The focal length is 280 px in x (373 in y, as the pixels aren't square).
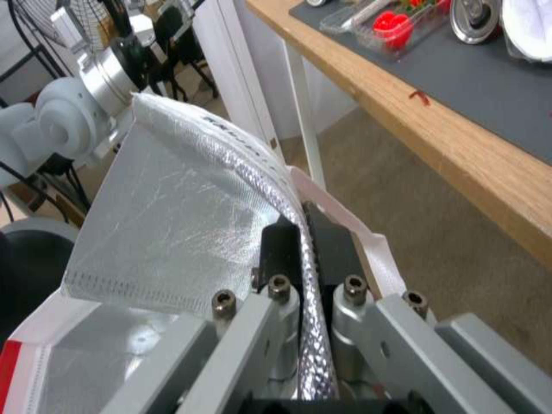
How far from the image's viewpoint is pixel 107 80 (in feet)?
1.376

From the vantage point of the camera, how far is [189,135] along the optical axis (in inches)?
6.38

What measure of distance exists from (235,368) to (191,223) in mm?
137

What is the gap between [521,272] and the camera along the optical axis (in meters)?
0.843

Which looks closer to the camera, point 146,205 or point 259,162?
point 259,162

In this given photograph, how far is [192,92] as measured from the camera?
2935mm

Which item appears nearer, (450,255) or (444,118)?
(444,118)

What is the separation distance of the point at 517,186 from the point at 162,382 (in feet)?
0.771

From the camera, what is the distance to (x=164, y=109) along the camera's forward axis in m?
0.164

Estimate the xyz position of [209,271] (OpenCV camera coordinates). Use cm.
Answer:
(-4.6, 3.1, 19.0)

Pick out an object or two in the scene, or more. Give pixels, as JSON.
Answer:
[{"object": "white strap handle", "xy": [351, 225]}]

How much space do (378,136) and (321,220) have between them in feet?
4.656

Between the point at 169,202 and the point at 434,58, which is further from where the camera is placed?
the point at 434,58

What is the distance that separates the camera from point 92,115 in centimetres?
43.6

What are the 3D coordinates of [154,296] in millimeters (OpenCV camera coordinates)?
(-85, 45, 194)

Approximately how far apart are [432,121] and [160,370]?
0.908 ft

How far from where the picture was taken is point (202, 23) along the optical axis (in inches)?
46.48

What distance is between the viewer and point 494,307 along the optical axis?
0.819m
